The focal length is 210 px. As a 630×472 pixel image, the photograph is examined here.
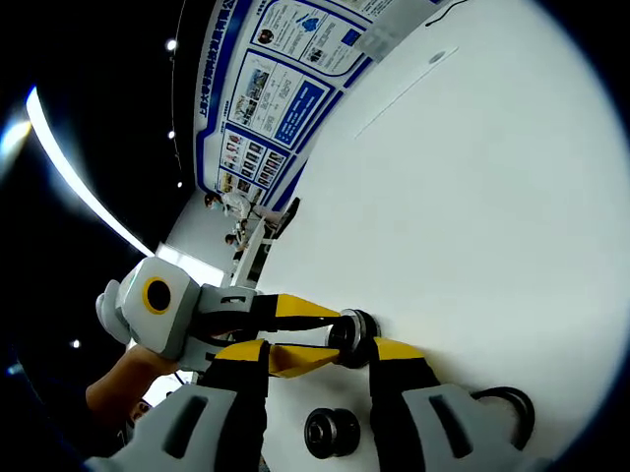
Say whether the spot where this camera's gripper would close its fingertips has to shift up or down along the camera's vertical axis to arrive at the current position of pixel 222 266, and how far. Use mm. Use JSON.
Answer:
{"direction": "down", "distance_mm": 417}

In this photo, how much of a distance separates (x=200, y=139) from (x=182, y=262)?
7.786 feet

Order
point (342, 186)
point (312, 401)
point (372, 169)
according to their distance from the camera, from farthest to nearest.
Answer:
point (342, 186) > point (372, 169) > point (312, 401)

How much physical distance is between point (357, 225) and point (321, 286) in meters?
0.08

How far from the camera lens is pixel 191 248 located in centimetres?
367.2

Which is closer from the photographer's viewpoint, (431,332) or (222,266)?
(431,332)

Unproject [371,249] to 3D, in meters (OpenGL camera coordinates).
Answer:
(0.048, -0.006, -0.184)

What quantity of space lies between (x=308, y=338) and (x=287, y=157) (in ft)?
9.61

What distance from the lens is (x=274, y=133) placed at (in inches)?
94.98

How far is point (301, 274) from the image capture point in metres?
0.32

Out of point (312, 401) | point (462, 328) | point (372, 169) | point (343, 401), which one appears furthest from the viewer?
point (372, 169)

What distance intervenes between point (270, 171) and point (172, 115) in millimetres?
1871

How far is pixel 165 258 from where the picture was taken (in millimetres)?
3377

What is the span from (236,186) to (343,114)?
3.42m

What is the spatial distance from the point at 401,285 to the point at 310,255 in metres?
0.20

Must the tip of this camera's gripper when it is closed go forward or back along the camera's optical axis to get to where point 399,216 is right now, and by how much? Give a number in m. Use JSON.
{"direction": "forward", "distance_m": 0.042}

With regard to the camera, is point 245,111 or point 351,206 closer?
point 351,206

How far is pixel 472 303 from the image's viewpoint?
80 millimetres

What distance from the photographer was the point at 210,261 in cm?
375.1

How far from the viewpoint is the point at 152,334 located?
10.1 centimetres

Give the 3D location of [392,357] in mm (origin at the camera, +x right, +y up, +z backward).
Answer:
(33, -51, -79)

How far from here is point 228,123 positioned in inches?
91.74

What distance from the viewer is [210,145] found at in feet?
9.08

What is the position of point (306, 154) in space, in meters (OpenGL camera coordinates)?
(-0.169, 1.215, -2.684)

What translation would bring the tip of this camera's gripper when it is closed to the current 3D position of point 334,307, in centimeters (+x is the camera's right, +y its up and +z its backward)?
(1.1, -0.1, -7.1)

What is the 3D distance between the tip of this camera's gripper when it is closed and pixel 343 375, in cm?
4.5

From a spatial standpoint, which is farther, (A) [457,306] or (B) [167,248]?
(B) [167,248]
